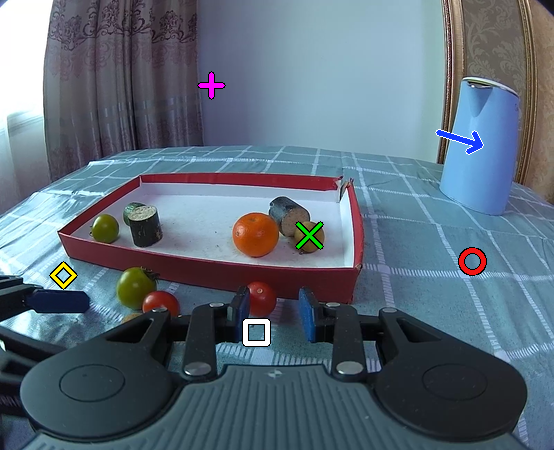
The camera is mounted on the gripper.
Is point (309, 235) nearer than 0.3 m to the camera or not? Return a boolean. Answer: True
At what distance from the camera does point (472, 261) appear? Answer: Looks like 0.224 m.
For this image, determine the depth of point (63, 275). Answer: The depth is 0.208 m.
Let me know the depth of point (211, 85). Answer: I'd estimate 1.208 m.
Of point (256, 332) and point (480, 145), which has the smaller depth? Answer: Point (256, 332).
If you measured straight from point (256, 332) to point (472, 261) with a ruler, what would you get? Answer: Roughly 0.241 m in a straight line.
